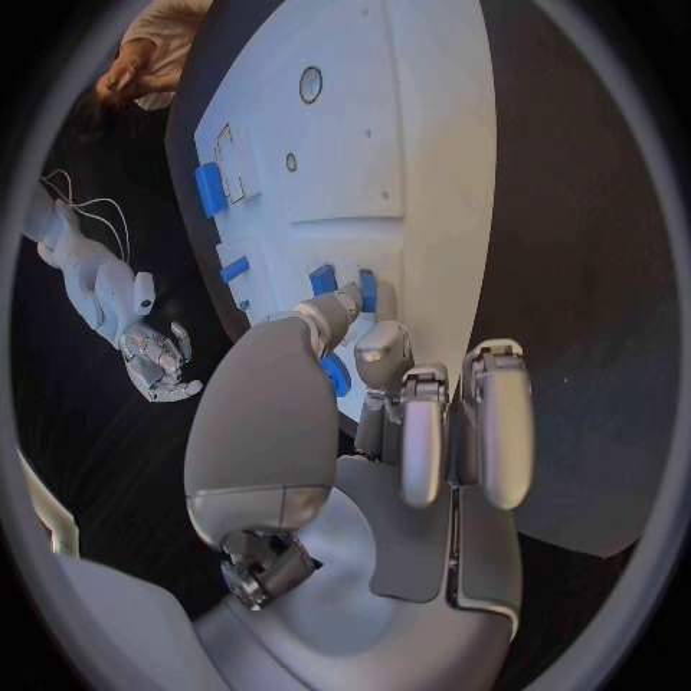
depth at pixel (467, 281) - 10.7cm.
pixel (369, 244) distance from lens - 13.0cm.
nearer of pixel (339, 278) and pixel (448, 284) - Pixel (448, 284).
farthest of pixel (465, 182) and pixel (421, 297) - Pixel (421, 297).
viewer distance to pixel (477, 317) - 11.6cm.
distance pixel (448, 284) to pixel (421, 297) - 2.2cm.
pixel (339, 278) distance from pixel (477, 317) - 10.9cm.
